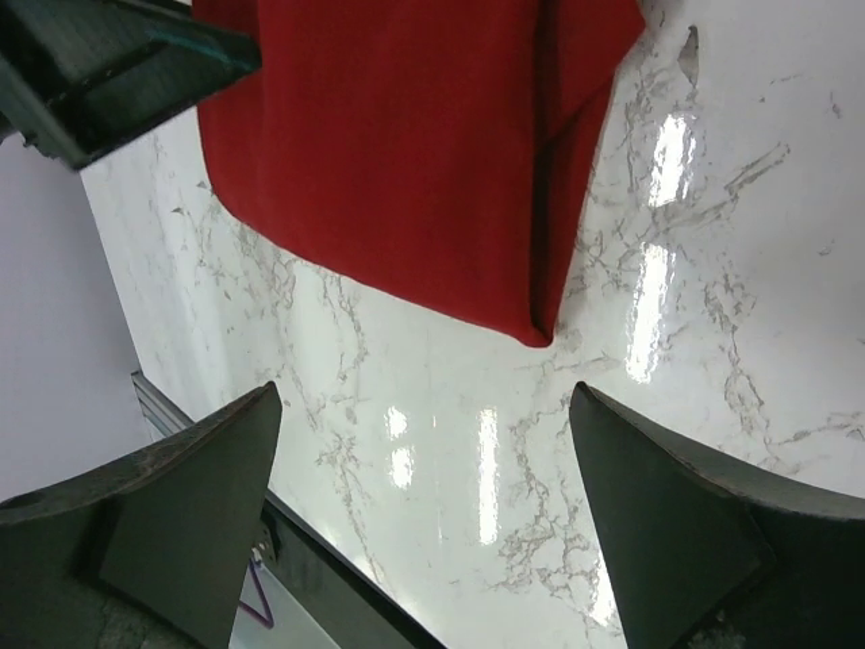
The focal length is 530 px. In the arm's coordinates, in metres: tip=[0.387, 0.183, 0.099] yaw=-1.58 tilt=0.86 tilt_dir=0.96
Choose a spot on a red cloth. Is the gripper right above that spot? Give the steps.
Red cloth: at (407, 145)
Spot straight below the gripper: (580, 311)
Offset right in the image ~ -0.060 m
Offset up in the image ~ 0.060 m
Image right, in the arm's axes = (cos(yaw), sin(yaw)) = (cos(-1.58), sin(-1.58)) = (-0.009, -1.000)
Image up, in the arm's axes = (-sin(yaw), cos(yaw)) = (1.000, -0.009)
Move = offset right * image right + offset up * image up = -0.060 * (-0.009, -1.000) + 0.060 * (1.000, -0.009) = (0.061, 0.059) m
New position = tip + move = (0.387, 0.183) + (0.061, 0.059) = (0.448, 0.242) m
Length of the move = sqrt(0.061**2 + 0.059**2) = 0.085 m
Lined up (within 0.02 m)? 0.085 >= 0.02, so no
